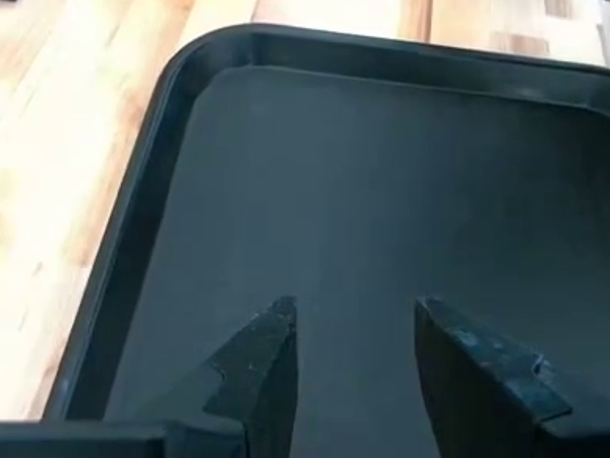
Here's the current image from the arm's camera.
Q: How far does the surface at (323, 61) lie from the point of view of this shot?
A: Roughly 0.360 m.
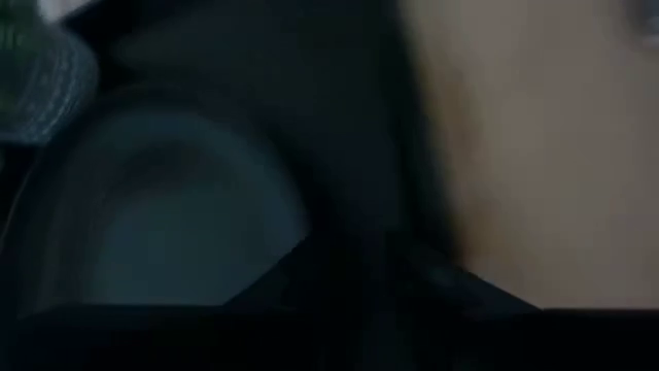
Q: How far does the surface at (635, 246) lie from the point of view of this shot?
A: Roughly 0.143 m.
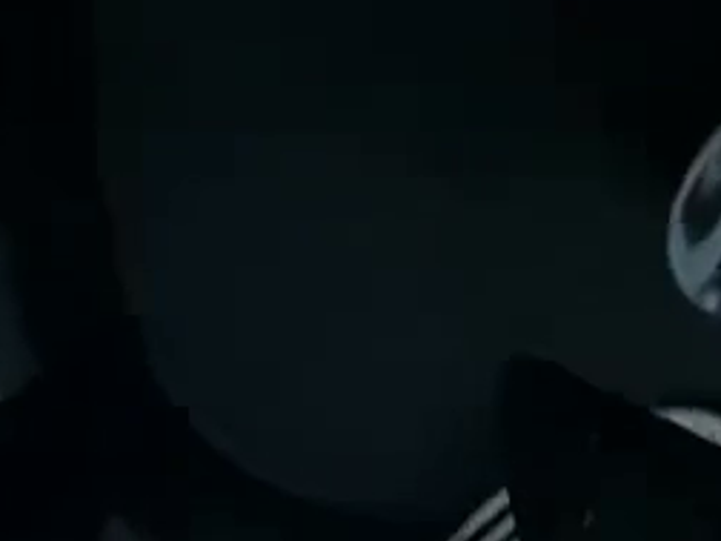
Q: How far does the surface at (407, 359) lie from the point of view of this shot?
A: Roughly 0.150 m.
